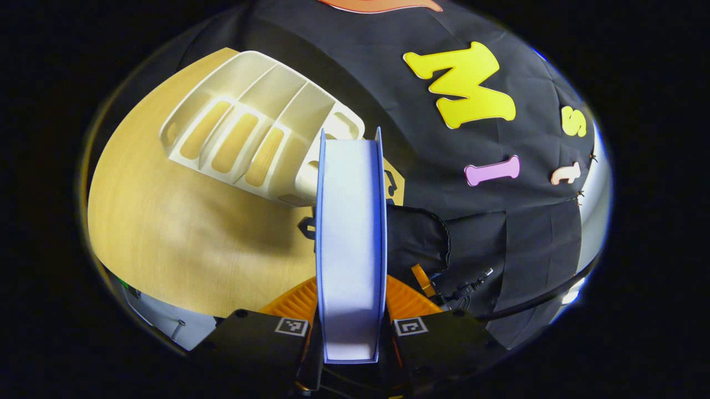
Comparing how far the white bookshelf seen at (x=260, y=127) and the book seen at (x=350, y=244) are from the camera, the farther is the white bookshelf.
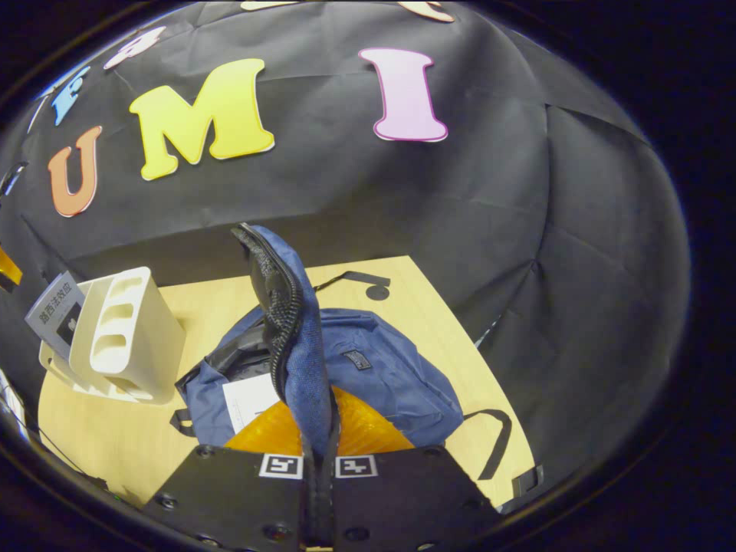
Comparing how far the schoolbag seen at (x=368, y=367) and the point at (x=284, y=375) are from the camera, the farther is the schoolbag seen at (x=368, y=367).
